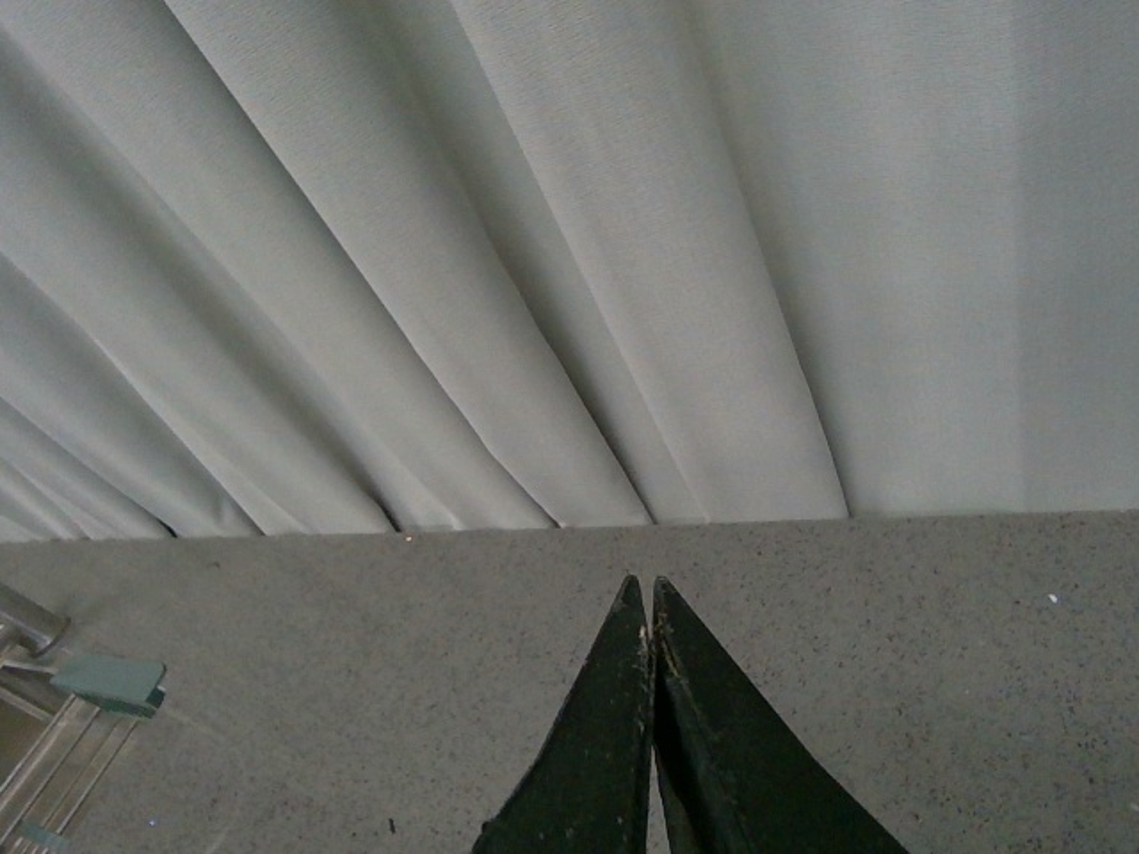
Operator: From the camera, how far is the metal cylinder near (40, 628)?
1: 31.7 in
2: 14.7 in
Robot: 1
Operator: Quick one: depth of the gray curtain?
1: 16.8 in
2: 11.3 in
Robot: 1
